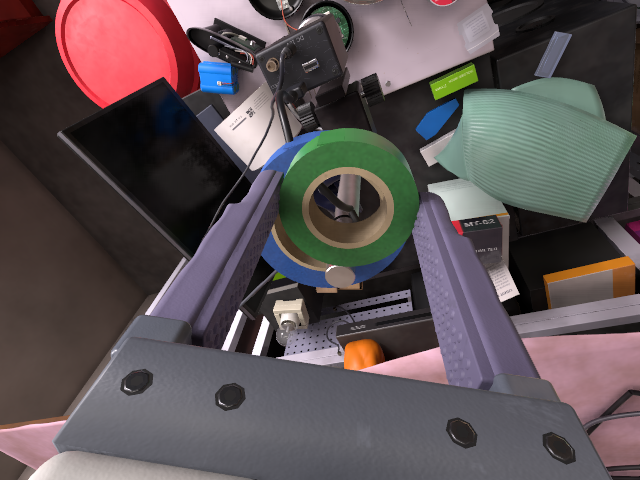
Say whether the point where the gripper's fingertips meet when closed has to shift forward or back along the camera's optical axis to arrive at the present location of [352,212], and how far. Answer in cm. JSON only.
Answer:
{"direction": "forward", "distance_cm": 8.7}

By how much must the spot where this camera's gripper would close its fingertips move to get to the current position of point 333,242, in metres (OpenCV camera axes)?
(-0.007, 0.021, -0.001)

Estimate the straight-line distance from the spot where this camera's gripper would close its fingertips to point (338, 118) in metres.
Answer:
0.267

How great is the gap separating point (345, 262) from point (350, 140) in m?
0.060

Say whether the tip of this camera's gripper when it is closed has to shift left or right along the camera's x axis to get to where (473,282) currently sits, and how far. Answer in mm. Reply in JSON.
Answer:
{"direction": "right", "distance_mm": 32}

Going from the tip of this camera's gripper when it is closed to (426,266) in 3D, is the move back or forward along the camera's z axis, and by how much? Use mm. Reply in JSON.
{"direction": "back", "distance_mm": 36}

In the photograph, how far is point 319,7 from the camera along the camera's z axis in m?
0.533

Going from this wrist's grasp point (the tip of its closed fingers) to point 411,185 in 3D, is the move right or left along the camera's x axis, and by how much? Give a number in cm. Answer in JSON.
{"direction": "right", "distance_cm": 2.5}

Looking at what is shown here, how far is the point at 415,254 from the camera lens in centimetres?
80.9

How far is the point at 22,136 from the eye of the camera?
1.486m

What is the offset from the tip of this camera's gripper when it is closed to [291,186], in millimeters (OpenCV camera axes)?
(-26, -3, -14)

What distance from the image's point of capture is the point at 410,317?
0.590m

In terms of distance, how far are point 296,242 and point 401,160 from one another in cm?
6.1

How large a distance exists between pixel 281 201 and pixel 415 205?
0.192ft

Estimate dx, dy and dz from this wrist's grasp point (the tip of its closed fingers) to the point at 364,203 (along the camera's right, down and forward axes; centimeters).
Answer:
(8.1, -5.7, 57.9)

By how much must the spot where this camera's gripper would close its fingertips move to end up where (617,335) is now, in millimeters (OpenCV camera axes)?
(290, 117, 192)

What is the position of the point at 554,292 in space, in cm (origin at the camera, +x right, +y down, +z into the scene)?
(42.2, 9.4, 63.3)

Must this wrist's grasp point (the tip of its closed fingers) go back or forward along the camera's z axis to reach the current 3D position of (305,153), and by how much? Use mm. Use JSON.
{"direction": "back", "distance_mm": 21}

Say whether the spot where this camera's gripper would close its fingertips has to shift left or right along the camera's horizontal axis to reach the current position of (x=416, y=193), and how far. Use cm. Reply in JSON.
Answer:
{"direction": "right", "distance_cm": 2.7}

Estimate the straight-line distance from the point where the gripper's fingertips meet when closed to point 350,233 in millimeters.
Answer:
18
